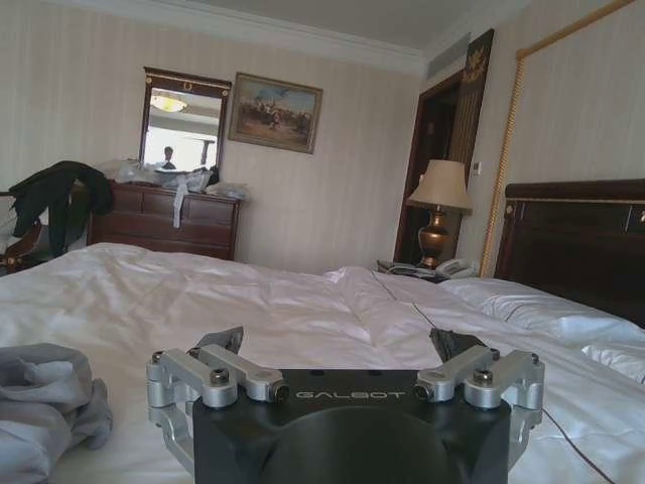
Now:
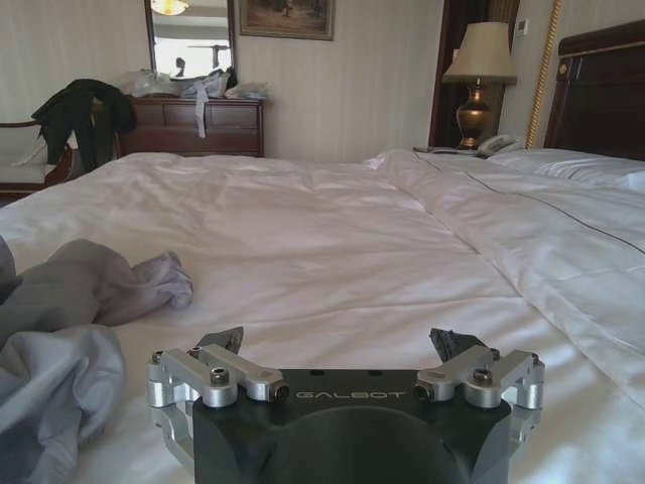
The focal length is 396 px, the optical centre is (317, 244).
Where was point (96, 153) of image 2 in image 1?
[66, 231]
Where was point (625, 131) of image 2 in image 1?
[561, 273]
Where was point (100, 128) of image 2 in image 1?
[75, 208]
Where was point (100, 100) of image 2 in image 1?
[82, 182]
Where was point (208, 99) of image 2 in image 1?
[188, 192]
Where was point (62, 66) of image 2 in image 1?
[53, 145]
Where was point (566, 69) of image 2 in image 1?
[512, 209]
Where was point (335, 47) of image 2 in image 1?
[314, 160]
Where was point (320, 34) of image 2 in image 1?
[302, 148]
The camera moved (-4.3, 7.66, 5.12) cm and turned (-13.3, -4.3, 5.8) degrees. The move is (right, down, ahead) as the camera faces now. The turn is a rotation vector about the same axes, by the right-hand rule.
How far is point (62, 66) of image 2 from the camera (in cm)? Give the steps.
In image 1: (53, 145)
Lens distortion: small
Without the rotation = (53, 145) rotated by (13.3, 4.3, -5.8) degrees = (62, 75)
Shift in y = 75 - 66 = 9 px, too small to triangulate
Depth ≈ 329.7 cm
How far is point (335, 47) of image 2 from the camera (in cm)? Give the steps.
In image 1: (314, 160)
Lens distortion: small
Without the rotation = (314, 160) rotated by (13.3, 4.3, -5.8) degrees = (331, 56)
Shift in y = 56 - 47 = 9 px, too small to triangulate
Depth ≈ 348.8 cm
